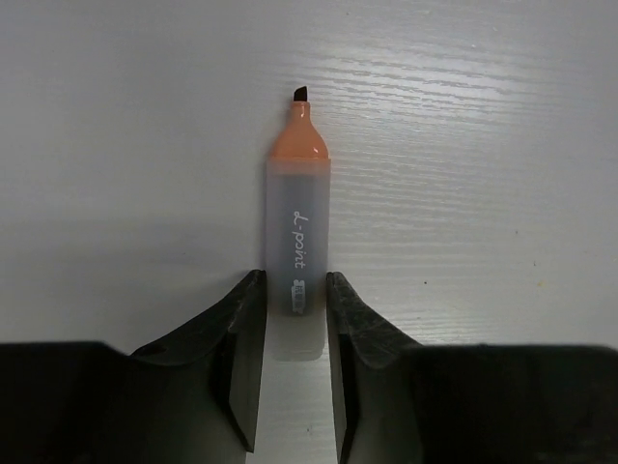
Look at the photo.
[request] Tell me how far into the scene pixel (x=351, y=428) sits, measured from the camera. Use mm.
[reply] The range from the camera to pixel (x=351, y=428) is 67 millimetres.
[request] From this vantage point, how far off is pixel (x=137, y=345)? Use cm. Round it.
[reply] Looking through the camera, pixel (x=137, y=345) is about 15 centimetres away.
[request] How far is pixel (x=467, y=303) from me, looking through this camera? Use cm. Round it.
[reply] From the viewpoint of this photo, pixel (x=467, y=303) is 16 centimetres away.
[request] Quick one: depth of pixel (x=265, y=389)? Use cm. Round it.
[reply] Along the camera's viewing axis, pixel (x=265, y=389) is 16 centimetres out.
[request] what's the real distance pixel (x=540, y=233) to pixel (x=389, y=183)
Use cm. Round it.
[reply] The 3D distance between pixel (x=540, y=233) and pixel (x=389, y=183) comes to 7 centimetres.
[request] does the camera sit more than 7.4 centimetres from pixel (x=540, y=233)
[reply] Yes
